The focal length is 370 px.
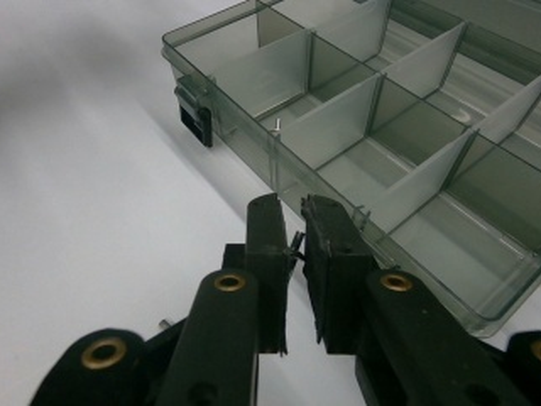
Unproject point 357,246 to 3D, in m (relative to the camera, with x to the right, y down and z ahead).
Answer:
(0.017, 0.009, 0.074)

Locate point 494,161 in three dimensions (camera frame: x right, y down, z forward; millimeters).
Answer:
(89, -16, 147)

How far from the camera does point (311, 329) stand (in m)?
0.15

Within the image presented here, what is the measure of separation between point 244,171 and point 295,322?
8.3 cm

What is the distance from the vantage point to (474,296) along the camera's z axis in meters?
0.15

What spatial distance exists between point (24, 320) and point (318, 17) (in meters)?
0.25

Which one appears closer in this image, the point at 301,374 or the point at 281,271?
the point at 281,271

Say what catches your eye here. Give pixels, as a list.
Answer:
- small screw (295, 244)

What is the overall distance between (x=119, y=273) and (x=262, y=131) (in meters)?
0.09

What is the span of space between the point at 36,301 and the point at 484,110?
24.9cm

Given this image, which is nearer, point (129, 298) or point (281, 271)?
point (281, 271)

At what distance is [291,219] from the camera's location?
0.577ft

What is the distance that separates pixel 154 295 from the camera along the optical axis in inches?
6.15

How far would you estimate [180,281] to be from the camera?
160 mm

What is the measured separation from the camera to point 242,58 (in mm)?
176

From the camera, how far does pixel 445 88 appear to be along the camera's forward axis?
0.22 meters

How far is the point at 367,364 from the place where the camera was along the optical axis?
0.07 metres

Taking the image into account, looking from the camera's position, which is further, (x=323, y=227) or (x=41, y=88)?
(x=41, y=88)
